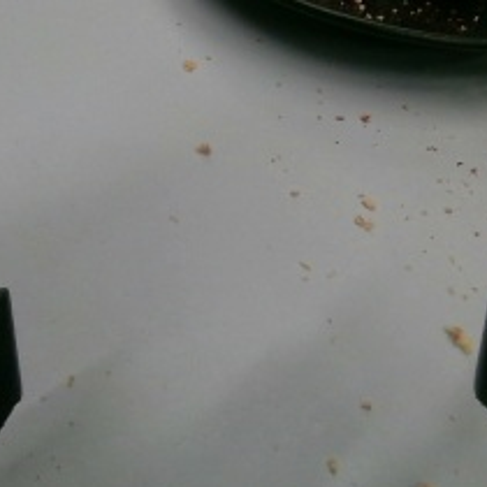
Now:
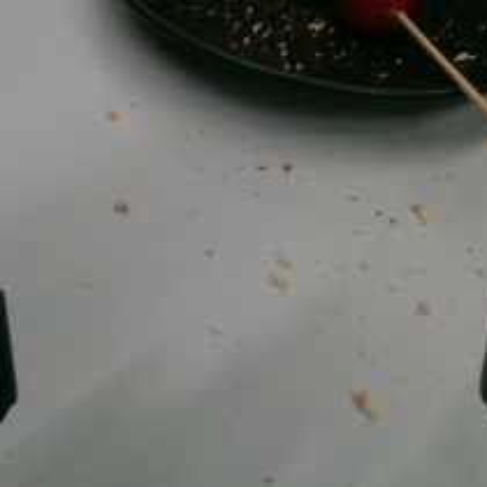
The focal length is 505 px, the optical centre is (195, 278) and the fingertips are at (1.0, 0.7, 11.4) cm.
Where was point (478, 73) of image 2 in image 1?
out of view
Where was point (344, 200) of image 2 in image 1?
[424, 150]
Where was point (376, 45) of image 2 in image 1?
[452, 4]
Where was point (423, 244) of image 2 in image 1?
out of view
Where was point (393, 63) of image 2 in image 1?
[470, 20]
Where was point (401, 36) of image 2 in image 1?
out of view
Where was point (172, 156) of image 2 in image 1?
[250, 105]
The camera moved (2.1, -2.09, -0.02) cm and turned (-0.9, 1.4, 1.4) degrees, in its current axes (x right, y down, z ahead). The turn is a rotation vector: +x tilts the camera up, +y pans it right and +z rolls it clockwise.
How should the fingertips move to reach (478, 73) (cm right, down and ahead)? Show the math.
In image 1: out of view, so can't triangulate
Depth by eye ≈ 17.4 cm
Right of the camera ≈ 9.9 cm
Down from the camera ≈ -7.2 cm
Offset = (right, down, depth) − fingertips = (9.9, -7.2, 17.4) − (1.0, 0.7, 11.4) = (8.9, -7.9, 6.0) cm
Is that point where the fingertips would close? no
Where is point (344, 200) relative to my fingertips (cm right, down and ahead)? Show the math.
In image 1: (424, 150)
Lens distortion: small
With the camera's turn undone = (424, 150) rotated by (0.9, -1.4, -1.4) degrees = (407, 138)
Parallax in x = 407 − 344 = 63 px
Pixels from centre = 407 − 195 = 212 px
Depth = (focal length × move right − pixels from centre × move ahead) ÷ parallax = (505 × 2.1 − 212 × (-0.02)) ÷ 63 = (1060.5 − (-4.24)) ÷ 63 = 1064.74 ÷ 63 = 16.9 cm
Right of the camera = (x − centre x) × depth ÷ focal length = (344 − 195) × 16.9 ÷ 505 = 5.0 cm
Down from the camera = (y − centre y) × depth ÷ focal length = (200 − 278) × 16.9 ÷ 505 = -2.6 cm
Offset = (right, down, depth) − fingertips = (5.0, -2.6, 16.9) − (1.0, 0.7, 11.4) = (4.0, -3.3, 5.5) cm
Is that point where the fingertips would close? no
